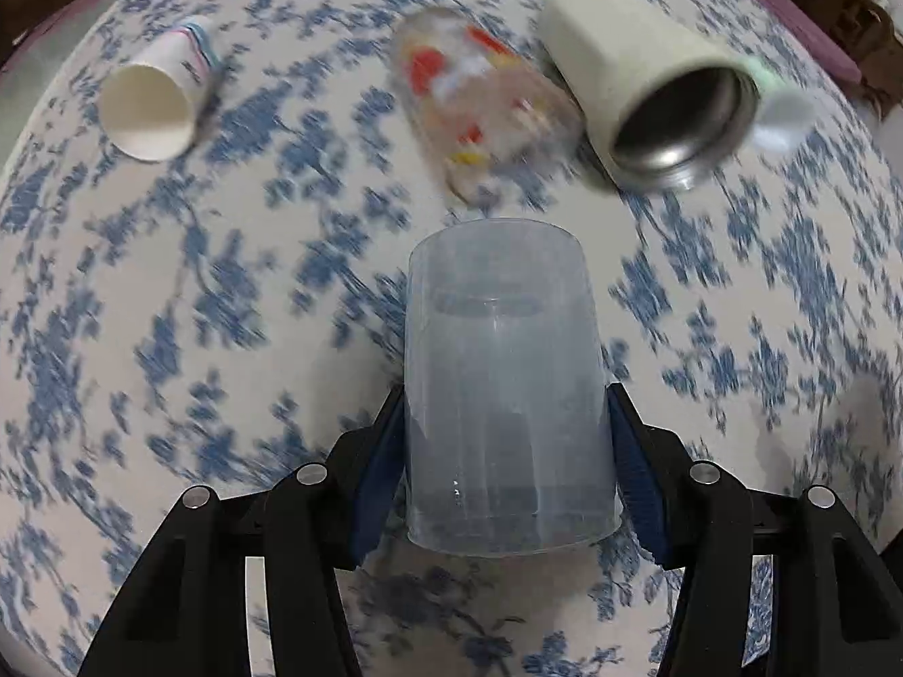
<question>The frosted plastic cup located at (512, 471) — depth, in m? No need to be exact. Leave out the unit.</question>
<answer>0.08</answer>
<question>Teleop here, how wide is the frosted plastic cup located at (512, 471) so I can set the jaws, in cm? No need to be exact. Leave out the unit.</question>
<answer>5</answer>
